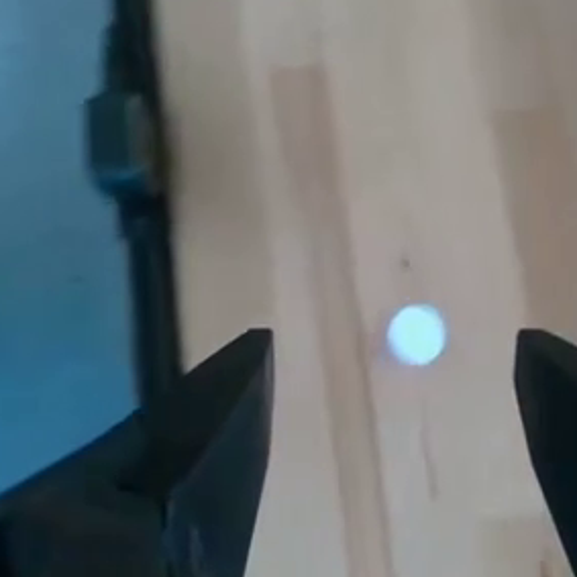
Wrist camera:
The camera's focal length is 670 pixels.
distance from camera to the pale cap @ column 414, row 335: 30.8 cm
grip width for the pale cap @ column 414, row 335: 2.8 cm
